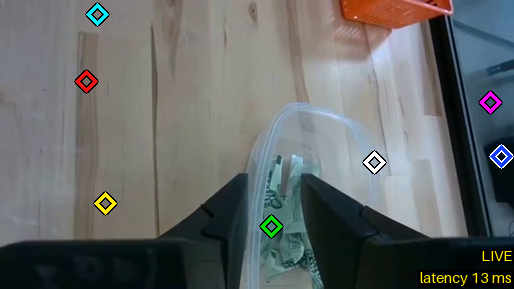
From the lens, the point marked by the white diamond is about 26.4 cm away.
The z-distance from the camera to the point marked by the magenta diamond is 218.8 cm.
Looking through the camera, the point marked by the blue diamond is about 194.0 cm away.
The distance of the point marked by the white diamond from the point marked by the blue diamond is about 240.1 cm.
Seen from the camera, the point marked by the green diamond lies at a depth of 17.7 cm.
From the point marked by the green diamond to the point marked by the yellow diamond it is 10.4 cm.
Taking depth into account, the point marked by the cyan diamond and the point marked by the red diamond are 4.7 cm apart.
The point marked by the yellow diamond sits 15.5 cm from the camera.
